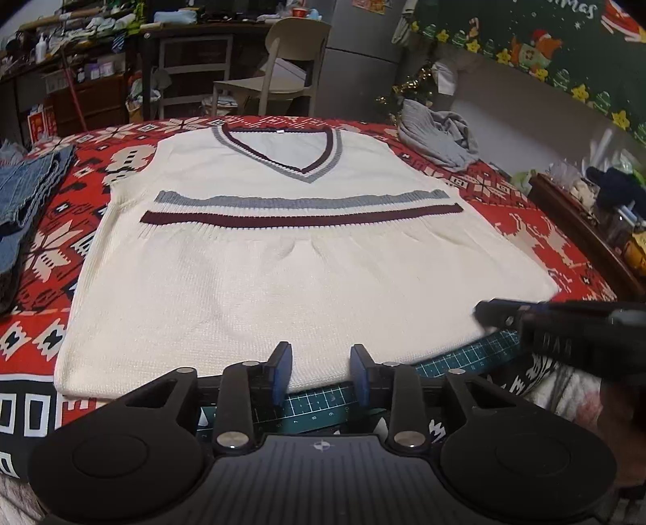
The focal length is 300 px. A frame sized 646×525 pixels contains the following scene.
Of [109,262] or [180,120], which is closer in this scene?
[109,262]

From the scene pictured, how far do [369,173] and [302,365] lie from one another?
0.926 feet

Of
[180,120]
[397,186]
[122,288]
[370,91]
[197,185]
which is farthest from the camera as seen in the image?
[370,91]

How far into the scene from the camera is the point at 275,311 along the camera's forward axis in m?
0.19

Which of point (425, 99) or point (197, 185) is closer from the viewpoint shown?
point (197, 185)

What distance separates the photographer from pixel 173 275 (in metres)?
0.19

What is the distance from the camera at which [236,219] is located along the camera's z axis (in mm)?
240

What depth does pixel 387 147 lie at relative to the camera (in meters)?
0.46

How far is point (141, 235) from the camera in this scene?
8.25 inches

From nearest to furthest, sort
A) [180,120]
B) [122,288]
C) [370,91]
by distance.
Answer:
1. [122,288]
2. [180,120]
3. [370,91]

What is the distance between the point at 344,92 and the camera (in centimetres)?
150.9

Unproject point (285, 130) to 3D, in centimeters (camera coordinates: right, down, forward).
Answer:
(-6.1, -25.0, 44.5)

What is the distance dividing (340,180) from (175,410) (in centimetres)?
31.2

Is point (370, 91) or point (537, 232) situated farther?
point (370, 91)

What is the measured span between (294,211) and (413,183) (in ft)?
0.60

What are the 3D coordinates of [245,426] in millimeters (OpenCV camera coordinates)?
(-19, 35, 66)

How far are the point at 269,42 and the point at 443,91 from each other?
3.002 feet

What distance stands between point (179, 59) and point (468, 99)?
167.2 centimetres

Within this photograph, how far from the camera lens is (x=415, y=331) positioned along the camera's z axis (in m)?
0.20

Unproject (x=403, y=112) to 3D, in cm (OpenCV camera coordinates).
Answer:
(16.3, -34.1, 51.6)

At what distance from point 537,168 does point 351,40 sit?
118.0 centimetres

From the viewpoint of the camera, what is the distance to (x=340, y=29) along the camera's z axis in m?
1.20

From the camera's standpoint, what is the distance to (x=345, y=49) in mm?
1296
